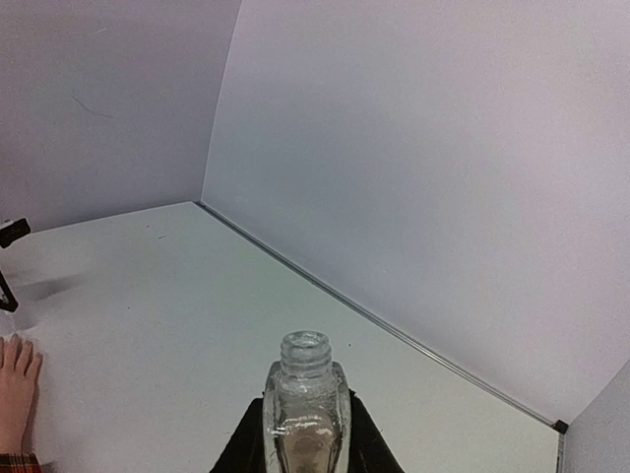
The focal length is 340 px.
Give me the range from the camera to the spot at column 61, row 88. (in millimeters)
roughly 549 mm

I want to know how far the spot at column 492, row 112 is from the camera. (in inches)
roughly 19.9 in

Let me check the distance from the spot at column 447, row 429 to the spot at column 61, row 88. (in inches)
roughly 38.8 in

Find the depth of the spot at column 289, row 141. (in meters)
roughly 0.780 m

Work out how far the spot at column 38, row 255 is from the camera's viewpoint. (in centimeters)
roughly 54.8 cm

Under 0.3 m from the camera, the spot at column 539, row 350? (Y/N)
N

